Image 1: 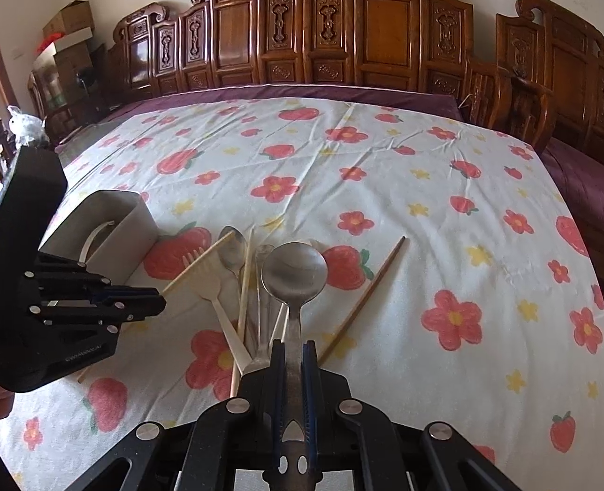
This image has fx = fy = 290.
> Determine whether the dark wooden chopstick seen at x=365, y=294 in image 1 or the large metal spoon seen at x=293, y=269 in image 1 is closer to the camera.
Should be the large metal spoon.
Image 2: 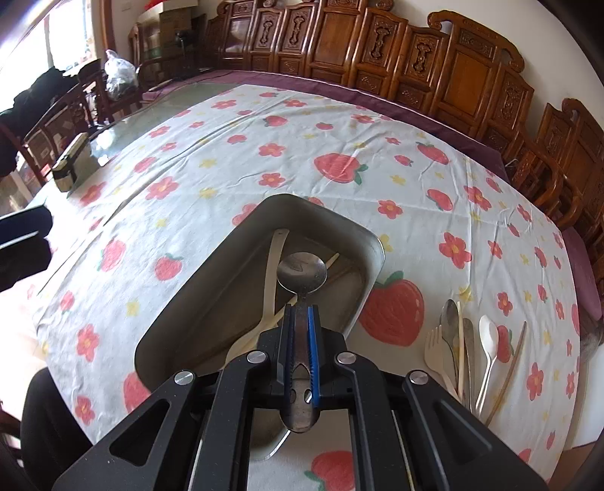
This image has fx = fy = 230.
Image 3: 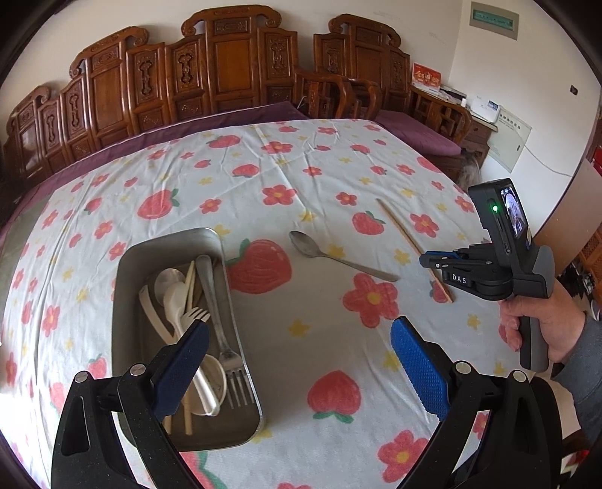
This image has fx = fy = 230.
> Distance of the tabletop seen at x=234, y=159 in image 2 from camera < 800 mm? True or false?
true
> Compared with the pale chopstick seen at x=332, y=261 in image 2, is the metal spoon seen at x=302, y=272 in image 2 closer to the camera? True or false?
true
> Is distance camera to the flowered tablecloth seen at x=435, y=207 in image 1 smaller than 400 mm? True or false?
true
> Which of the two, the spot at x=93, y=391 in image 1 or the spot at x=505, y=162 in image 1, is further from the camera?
The spot at x=505, y=162 in image 1 lies farther out.
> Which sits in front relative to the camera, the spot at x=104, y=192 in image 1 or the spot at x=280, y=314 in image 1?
Going with the spot at x=280, y=314 in image 1.
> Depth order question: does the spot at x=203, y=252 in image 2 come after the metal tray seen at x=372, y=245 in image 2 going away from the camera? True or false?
true
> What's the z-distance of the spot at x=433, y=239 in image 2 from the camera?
The spot at x=433, y=239 in image 2 sits about 269 mm away.
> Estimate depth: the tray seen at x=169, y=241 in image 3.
Somewhere near 225 mm.
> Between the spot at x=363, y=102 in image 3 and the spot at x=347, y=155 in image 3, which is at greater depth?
Probably the spot at x=363, y=102 in image 3.
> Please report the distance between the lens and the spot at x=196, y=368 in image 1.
The spot at x=196, y=368 in image 1 sits about 193 mm away.
